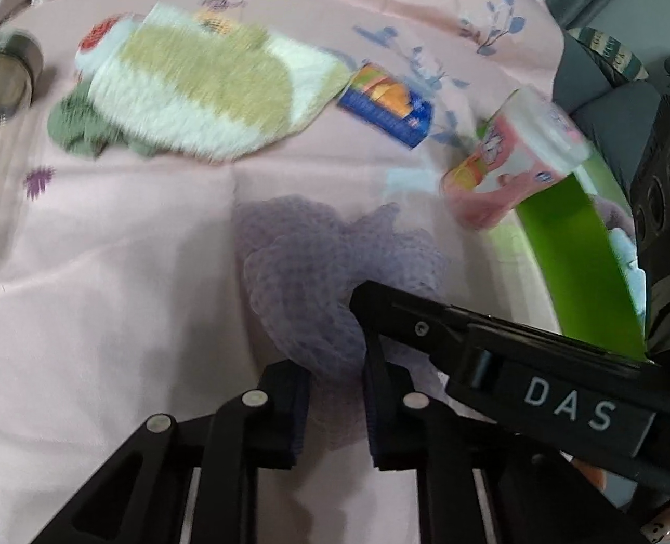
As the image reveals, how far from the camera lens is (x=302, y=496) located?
0.364ft

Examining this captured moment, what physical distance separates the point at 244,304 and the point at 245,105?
104 millimetres

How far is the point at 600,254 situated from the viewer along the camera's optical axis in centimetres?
17.5

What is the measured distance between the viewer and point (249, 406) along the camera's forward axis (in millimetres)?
76

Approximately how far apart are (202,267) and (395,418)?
0.108 metres

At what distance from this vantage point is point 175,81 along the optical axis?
122mm

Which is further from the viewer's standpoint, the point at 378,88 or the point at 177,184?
the point at 378,88

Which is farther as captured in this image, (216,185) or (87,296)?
(216,185)

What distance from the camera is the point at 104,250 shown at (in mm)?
123

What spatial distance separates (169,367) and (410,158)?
0.692ft

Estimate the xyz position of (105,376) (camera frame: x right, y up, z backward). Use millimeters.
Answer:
(-96, -45, -104)

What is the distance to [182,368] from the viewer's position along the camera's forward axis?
0.119 metres

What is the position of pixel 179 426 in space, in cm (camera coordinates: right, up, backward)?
(-4.2, -4.2, -7.1)

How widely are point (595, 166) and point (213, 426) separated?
480 mm

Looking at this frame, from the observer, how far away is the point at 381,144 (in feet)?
0.729

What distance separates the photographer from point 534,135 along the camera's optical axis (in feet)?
0.476

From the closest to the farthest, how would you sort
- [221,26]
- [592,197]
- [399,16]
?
[221,26] < [592,197] < [399,16]

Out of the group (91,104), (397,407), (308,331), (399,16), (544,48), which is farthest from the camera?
(544,48)

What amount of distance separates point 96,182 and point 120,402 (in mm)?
114

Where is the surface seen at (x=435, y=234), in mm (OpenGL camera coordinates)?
(67, 25, -203)

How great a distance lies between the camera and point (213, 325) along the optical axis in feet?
0.430

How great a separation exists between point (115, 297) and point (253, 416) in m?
0.093
